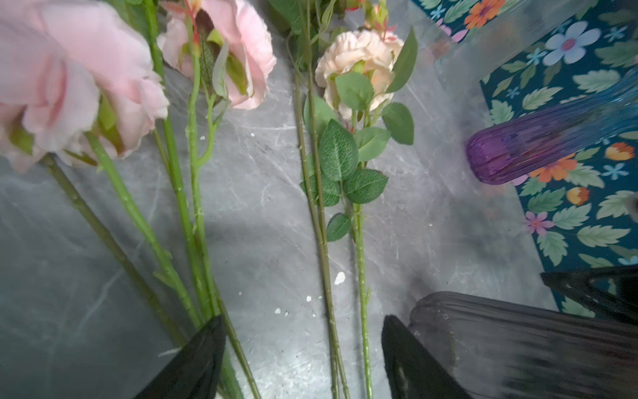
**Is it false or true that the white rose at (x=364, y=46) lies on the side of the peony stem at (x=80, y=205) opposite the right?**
false

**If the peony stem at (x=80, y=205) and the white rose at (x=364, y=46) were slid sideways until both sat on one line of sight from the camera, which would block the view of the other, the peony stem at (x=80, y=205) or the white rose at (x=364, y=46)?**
the peony stem

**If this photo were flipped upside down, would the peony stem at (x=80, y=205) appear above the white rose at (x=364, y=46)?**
yes

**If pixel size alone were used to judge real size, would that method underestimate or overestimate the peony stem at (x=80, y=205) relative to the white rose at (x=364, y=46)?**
overestimate

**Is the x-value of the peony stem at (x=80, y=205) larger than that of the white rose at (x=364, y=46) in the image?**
no

